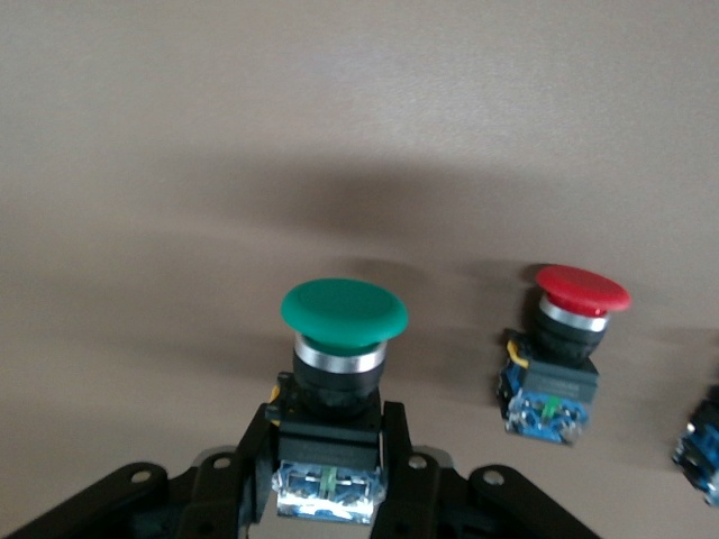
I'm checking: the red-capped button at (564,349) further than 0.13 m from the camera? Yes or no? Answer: yes
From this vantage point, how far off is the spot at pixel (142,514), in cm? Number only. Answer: 10
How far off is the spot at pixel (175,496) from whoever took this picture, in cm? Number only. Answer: 11
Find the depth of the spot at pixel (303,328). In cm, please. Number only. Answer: 13
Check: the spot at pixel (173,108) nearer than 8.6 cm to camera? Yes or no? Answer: no
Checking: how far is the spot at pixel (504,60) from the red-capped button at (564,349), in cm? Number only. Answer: 13
